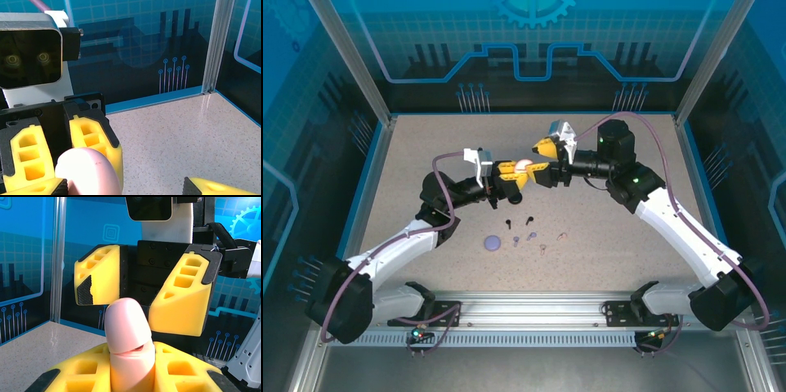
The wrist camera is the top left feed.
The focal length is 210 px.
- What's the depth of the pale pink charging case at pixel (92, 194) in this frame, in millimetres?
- 86 millimetres
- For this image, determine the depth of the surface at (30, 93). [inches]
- 6.4 inches
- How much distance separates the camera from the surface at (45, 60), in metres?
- 0.135 metres
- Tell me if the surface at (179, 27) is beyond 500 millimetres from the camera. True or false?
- true
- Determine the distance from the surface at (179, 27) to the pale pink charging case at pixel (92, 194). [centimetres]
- 73.9 centimetres
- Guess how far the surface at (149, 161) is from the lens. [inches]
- 22.0 inches
